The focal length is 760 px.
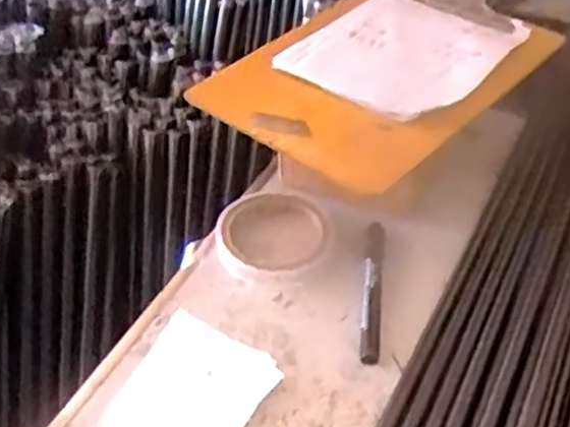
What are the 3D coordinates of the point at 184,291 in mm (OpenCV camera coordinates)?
(-78, 61, 599)

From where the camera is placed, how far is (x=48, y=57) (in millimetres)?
964

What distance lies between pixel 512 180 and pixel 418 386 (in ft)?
0.79

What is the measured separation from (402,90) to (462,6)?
0.14 meters

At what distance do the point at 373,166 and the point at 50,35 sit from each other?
1.922 ft

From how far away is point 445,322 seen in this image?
564 mm

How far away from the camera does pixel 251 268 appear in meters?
0.61

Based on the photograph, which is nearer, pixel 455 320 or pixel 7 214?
pixel 455 320

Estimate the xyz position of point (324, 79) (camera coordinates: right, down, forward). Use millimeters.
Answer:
(33, -111, 633)

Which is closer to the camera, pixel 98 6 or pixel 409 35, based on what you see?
pixel 409 35

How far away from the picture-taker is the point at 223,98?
2.000 feet

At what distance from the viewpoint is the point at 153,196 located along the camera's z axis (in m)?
0.90

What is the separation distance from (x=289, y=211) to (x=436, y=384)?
202mm

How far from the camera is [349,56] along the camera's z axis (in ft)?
2.11

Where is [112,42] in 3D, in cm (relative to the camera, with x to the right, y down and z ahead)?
(-22.0, -21.8, 97.8)

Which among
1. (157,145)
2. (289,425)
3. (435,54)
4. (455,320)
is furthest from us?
(157,145)

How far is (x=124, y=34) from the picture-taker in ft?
3.25

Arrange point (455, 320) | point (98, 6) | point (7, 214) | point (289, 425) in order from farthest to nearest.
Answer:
point (98, 6) → point (7, 214) → point (455, 320) → point (289, 425)

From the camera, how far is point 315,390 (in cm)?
53.5

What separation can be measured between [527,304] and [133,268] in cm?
49.9

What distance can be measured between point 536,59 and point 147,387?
412mm

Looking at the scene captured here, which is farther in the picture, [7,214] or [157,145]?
[157,145]

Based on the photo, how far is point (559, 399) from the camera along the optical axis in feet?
1.67
